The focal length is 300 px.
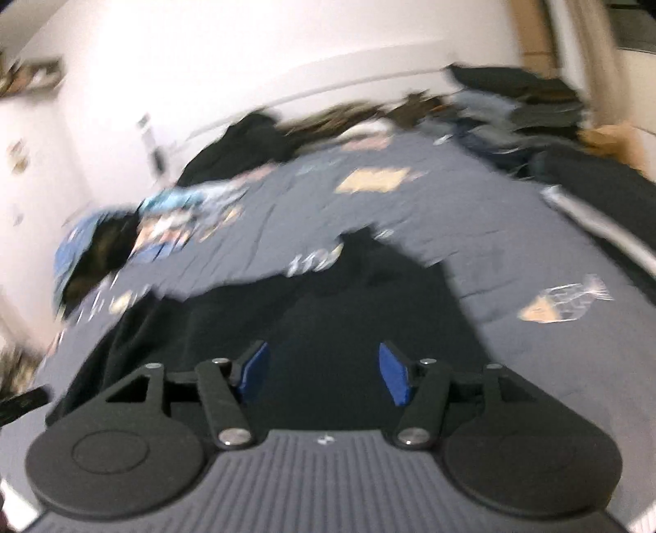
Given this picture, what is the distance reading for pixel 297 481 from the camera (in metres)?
0.045

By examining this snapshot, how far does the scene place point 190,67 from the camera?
145.3 centimetres

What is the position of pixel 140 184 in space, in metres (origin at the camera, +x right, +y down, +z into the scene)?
(-1.360, -0.666, 1.881)

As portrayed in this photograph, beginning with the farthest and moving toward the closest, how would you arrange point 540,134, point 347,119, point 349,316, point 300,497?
point 347,119 → point 540,134 → point 349,316 → point 300,497

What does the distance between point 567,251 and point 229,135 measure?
1.573 meters

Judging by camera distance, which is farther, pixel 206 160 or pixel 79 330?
pixel 206 160

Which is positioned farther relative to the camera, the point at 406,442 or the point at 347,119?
the point at 347,119

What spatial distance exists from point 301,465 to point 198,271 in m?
0.646

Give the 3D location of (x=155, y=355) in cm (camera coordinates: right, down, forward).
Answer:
(-25.1, 11.9, 39.2)

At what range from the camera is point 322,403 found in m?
0.261

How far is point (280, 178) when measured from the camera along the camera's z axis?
1.132 meters

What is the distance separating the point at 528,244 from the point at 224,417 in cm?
48.0

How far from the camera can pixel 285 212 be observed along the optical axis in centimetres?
79.4

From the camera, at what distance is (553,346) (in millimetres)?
246

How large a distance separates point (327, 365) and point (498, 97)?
2.316 feet

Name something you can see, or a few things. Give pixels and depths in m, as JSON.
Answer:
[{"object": "bedspread", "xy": [513, 230], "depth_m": 0.438}]

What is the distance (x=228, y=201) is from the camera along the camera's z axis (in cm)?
101.1

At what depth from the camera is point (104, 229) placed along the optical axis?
109.2cm
